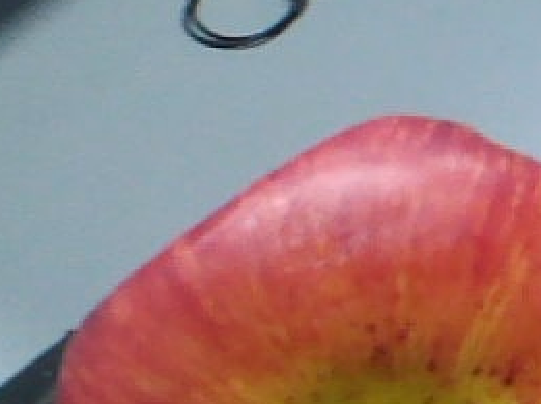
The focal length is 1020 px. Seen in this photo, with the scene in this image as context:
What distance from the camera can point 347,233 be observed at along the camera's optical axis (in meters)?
0.09

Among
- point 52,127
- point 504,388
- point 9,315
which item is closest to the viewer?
point 504,388

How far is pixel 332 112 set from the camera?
1483 mm

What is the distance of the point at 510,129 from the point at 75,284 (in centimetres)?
61.1

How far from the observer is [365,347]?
0.299 ft

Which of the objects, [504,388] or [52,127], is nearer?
[504,388]

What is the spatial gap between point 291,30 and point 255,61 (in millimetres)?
81

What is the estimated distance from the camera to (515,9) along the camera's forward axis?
61.57 inches

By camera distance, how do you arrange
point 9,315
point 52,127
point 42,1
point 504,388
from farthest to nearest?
point 42,1 > point 52,127 > point 9,315 > point 504,388

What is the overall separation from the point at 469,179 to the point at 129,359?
3.5 cm

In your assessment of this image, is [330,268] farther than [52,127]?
No

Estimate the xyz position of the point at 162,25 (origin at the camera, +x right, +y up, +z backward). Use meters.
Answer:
(-0.169, 0.279, -1.644)

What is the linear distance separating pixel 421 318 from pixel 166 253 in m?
0.03

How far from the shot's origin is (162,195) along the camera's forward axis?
4.730 ft

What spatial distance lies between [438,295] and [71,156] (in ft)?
4.75

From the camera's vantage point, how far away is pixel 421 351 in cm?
9.1

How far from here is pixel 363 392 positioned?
9.2cm

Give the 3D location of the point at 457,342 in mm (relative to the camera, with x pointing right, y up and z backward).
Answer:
(17, -13, -91)

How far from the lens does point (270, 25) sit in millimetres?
1611

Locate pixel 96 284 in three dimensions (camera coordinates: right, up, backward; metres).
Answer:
(-0.220, -0.106, -1.367)

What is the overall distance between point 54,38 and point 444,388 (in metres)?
1.63

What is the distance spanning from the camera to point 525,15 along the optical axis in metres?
1.55

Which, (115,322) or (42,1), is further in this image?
(42,1)
